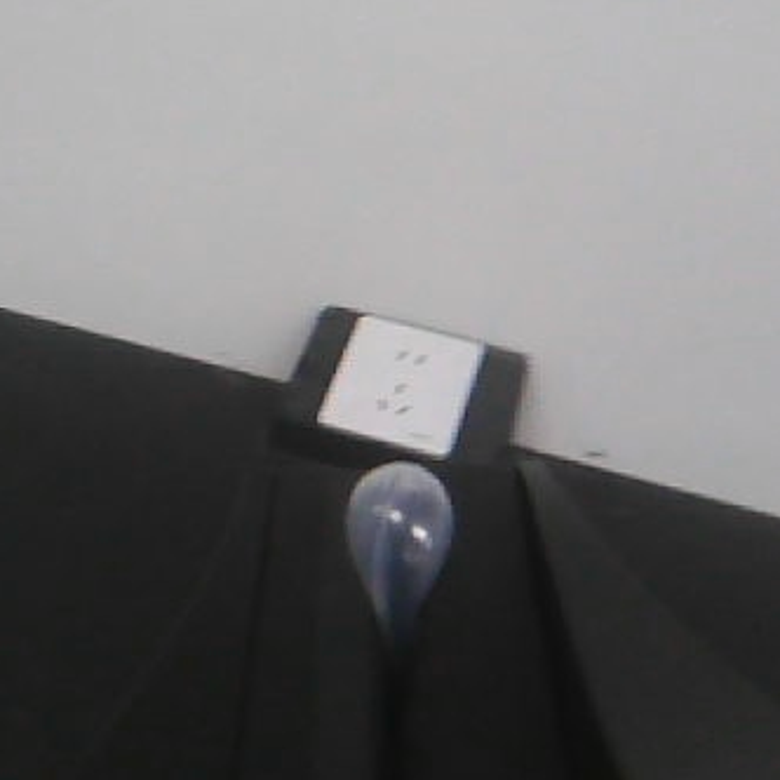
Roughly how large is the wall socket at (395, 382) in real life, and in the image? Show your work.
Actual size ≈ 8.7 cm
Edges: (340, 366), (466, 404)
Size in the image = √((466 − 340)² + (404 − 366)²) = 132 px
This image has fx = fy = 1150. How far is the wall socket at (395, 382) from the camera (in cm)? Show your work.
Depth = focal length × actual size ÷ size in the image = 1150 × 8.7 ÷ 132 = 75.8 cm
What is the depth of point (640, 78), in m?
0.703
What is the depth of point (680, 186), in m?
0.718
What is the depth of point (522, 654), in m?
0.092
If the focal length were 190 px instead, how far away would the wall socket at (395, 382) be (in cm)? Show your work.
Depth = focal length × actual size ÷ size in the image = 190 × 8.7 ÷ 132 = 12.5 cm
